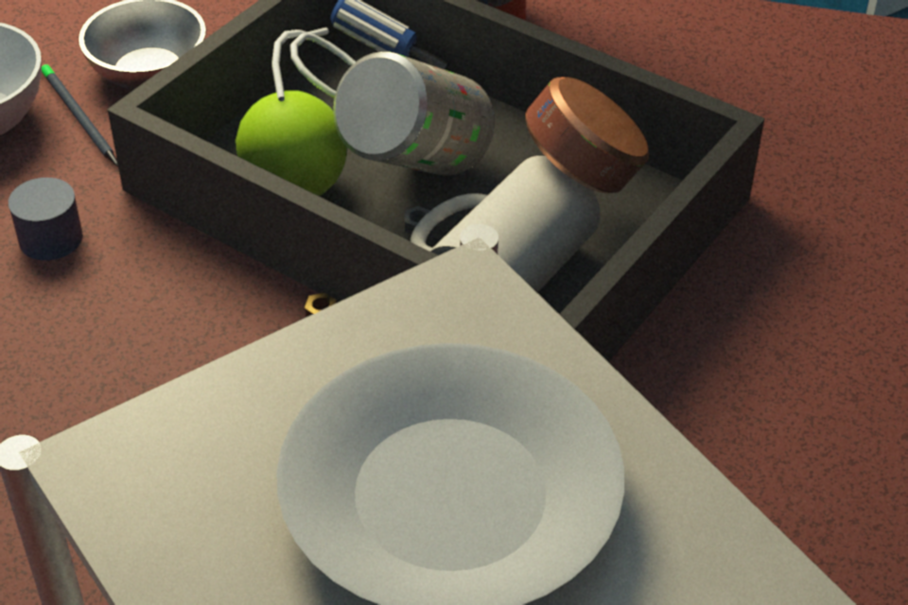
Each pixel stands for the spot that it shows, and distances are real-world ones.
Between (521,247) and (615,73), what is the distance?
0.191m

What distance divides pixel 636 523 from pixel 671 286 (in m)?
0.428

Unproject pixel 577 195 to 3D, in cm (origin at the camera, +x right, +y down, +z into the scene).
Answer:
(8.3, -7.2, 106.6)

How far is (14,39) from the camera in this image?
4.004 ft

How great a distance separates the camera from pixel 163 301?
1083 mm

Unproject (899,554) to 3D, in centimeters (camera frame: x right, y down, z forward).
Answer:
(26.3, 14.9, 93.7)

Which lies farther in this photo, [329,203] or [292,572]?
[329,203]

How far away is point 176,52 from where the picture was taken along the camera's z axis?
1.274 metres

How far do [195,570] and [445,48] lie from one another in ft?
2.168

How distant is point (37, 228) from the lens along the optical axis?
3.571ft

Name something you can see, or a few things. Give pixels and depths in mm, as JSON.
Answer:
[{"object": "bowl", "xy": [139, 39], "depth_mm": 1280}, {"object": "cylinder", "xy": [45, 218], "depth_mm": 1085}]

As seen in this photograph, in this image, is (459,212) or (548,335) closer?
(548,335)

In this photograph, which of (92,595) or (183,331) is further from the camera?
(183,331)

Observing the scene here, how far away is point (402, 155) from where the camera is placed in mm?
1076

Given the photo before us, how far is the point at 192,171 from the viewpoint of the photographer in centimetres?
109.2

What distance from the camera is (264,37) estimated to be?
1.207 meters

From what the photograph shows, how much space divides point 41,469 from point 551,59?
1.957 feet

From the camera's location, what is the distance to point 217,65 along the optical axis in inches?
46.14
